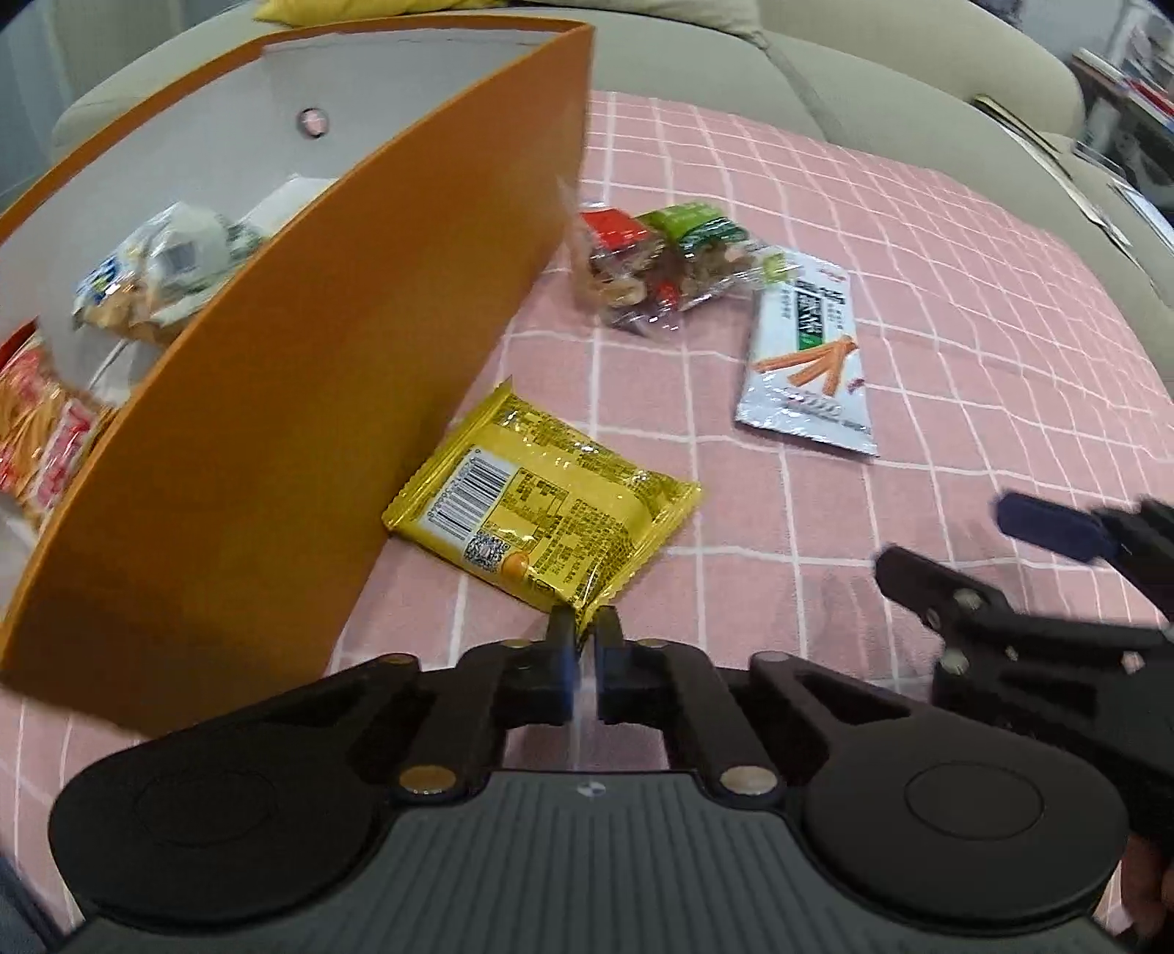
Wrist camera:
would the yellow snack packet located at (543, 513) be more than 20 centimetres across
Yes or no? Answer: no
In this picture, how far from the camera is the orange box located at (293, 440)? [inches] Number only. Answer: 4.2
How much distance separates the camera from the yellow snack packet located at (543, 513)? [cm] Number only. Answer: 16.7
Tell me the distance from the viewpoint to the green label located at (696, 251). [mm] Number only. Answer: 216
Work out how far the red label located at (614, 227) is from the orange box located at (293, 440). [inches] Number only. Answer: 6.3
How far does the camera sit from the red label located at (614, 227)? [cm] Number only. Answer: 20.8
